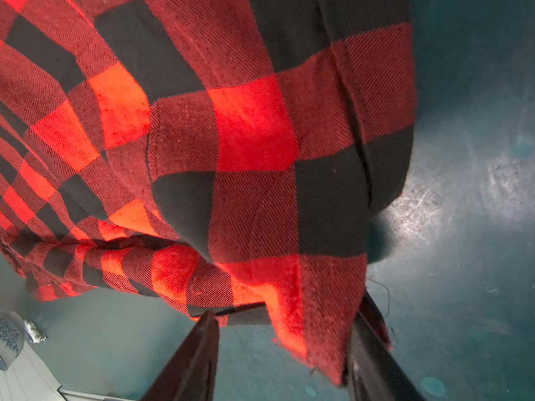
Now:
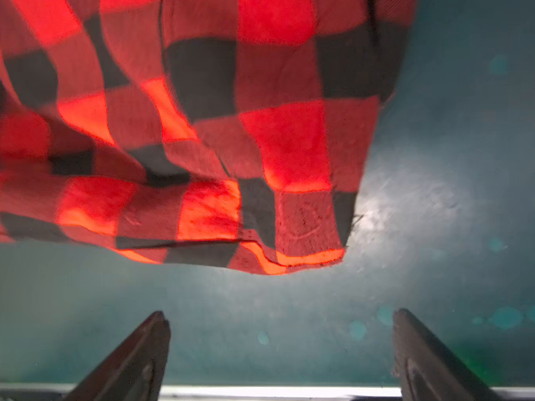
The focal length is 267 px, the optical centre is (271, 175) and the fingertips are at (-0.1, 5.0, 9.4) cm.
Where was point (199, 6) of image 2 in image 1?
[180, 139]
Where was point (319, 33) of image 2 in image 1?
[301, 158]
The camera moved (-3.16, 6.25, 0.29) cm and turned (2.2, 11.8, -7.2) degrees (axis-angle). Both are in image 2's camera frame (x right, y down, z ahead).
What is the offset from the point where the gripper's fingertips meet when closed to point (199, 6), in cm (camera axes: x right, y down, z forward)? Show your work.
Same point in image 1: (180, 139)
Lens distortion: small
Corrected for the turn = (180, 139) rotated by (-2.2, -11.8, 7.2) degrees = (119, 131)
Parallax in y = 131 - 6 = 125 px
Pixels from centre = 131 - 175 = -44 px
Depth = (focal length × move down - pixels from centre × move ahead) / parallax = (267 × 6.25 - (-44) × 0.29) / 125 = (1668.75 - (-12.76)) / 125 = 1681.51 / 125 = 13.5 cm
Right of the camera ≈ -3.6 cm
Down from the camera ≈ -8.1 cm
Offset = (right, down, depth) - fingertips = (-3.6, -8.1, 13.5) - (-0.1, 5.0, 9.4) = (-3.5, -13.1, 4.1) cm
Between the fingers? no
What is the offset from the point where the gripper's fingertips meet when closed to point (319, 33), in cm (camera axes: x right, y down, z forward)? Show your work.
Same point in image 1: (301, 158)
Lens distortion: small
Corrected for the turn = (301, 158) rotated by (-2.2, -11.8, 7.2) degrees = (247, 169)
Parallax in y = 169 - 33 = 136 px
Pixels from centre = 169 - 175 = -6 px
Depth = (focal length × move down - pixels from centre × move ahead) / parallax = (267 × 6.25 - (-6) × 0.29) / 136 = (1668.75 - (-1.74)) / 136 = 1670.49 / 136 = 12.3 cm
Right of the camera ≈ 2.2 cm
Down from the camera ≈ -6.1 cm
Offset = (right, down, depth) - fingertips = (2.2, -6.1, 12.3) - (-0.1, 5.0, 9.4) = (2.3, -11.1, 2.9) cm
Between the fingers? no
